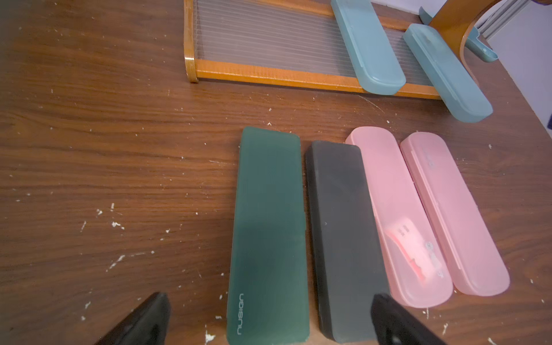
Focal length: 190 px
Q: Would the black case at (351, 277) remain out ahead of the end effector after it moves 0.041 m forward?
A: yep
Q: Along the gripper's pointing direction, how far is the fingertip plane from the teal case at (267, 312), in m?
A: 0.037
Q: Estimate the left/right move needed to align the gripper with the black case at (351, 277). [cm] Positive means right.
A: 7.3
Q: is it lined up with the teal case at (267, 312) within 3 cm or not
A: nope
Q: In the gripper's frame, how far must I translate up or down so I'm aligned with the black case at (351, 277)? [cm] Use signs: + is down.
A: 7.0
